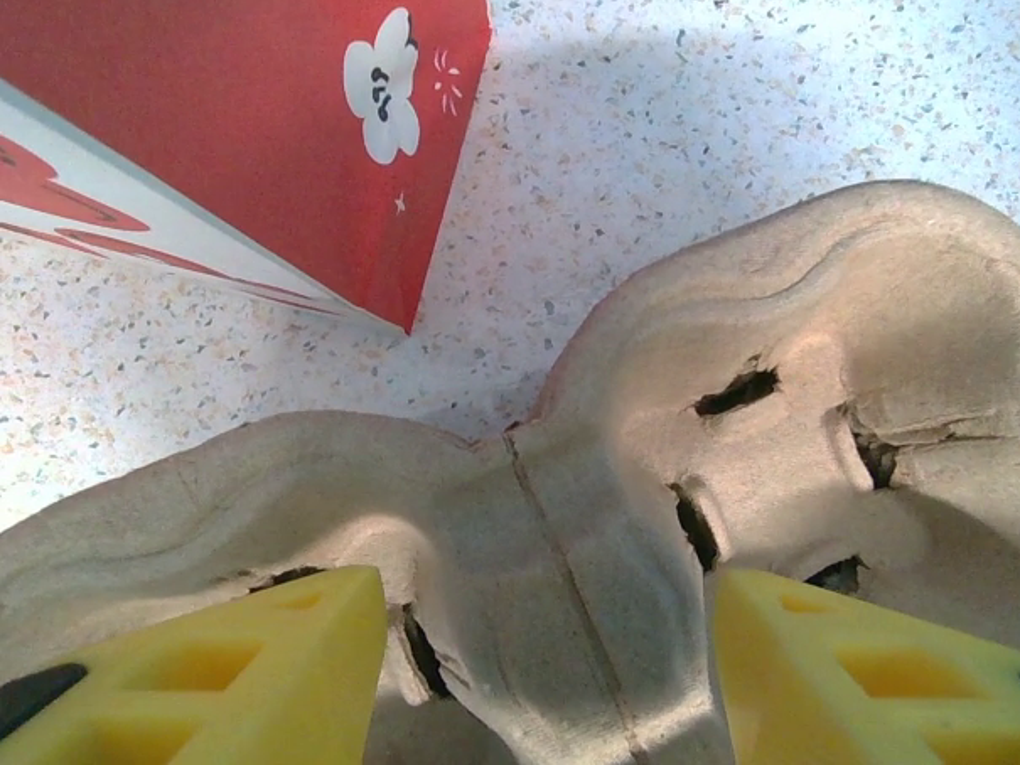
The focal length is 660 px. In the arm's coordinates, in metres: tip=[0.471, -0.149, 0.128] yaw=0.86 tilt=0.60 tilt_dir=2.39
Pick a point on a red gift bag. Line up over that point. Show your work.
Red gift bag: pixel (220, 110)
Spot straight below the gripper: (545, 578)
Gap right in the picture ≈ -0.046 m
Gap up in the picture ≈ 0.067 m
Picture right, in the arm's axes = (cos(yaw), sin(yaw)) = (cos(0.86), sin(0.86)) = (0.652, 0.758)
Picture up, in the arm's axes = (-sin(yaw), cos(yaw)) = (-0.758, 0.652)
Move = gap right × picture right + gap up × picture up = -0.046 × (0.652, 0.758) + 0.067 × (-0.758, 0.652) = (-0.081, 0.009) m
Goal = tip + move = (0.471, -0.149) + (-0.081, 0.009) = (0.390, -0.140) m
Length of the move = √((-0.081)² + 0.009²) = 0.081 m
Lined up to begin with (within 0.02 m)? 0.081 ≥ 0.02, so no
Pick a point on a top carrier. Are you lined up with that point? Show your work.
Top carrier: pixel (811, 359)
Spot straight below the gripper: (545, 578)
Gap right in the picture ≈ 0.062 m
Gap up in the picture ≈ 0.041 m
Picture right, in the arm's axes = (cos(yaw), sin(yaw)) = (cos(0.86), sin(0.86)) = (0.652, 0.758)
Picture up, in the arm's axes = (-sin(yaw), cos(yaw)) = (-0.758, 0.652)
Move = gap right × picture right + gap up × picture up = 0.062 × (0.652, 0.758) + 0.041 × (-0.758, 0.652) = (0.009, 0.074) m
Goal = tip + move = (0.471, -0.149) + (0.009, 0.074) = (0.480, -0.075) m
Length of the move = √(0.009² + 0.074²) = 0.075 m
Lined up (within 0.02 m)? 0.075 ≥ 0.02, so no
